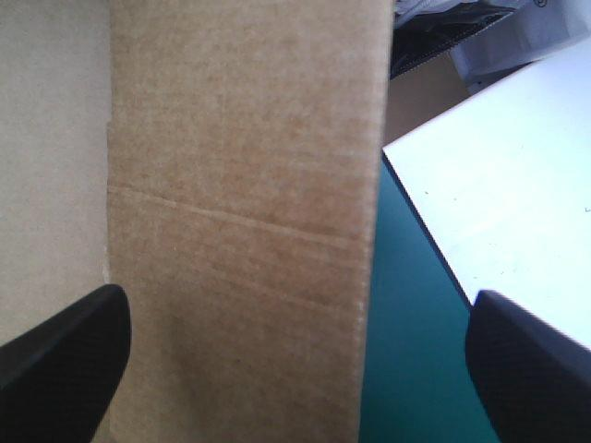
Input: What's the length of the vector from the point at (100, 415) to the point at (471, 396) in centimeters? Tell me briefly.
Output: roughly 18.3 cm
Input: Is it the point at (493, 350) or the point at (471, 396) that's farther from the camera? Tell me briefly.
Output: The point at (471, 396), I'd say.
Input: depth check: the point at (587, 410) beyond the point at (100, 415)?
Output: no
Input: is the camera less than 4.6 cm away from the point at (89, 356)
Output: no
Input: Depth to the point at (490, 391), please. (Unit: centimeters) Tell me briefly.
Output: 10.9 cm from the camera.
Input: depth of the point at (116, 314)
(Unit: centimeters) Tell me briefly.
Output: It's roughly 11.3 cm from the lens.
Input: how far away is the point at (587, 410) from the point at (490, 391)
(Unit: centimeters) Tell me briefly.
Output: My estimate is 3.5 cm.
